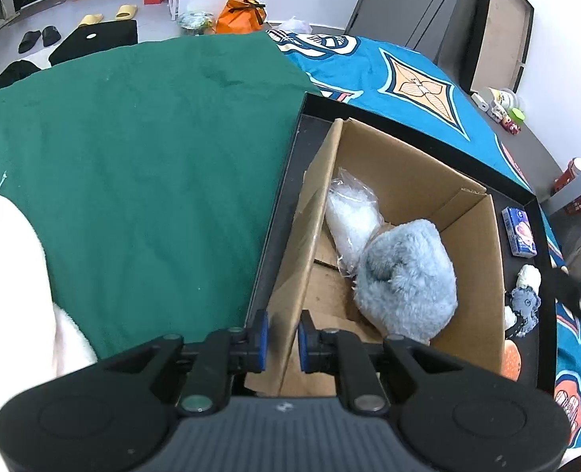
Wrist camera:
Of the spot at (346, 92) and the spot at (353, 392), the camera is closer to the spot at (353, 392).
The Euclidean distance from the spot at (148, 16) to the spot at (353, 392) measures 1.760m.
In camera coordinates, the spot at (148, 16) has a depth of 1.100m.
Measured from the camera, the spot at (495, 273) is 0.173m away.
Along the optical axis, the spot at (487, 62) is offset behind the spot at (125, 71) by 0.242m.
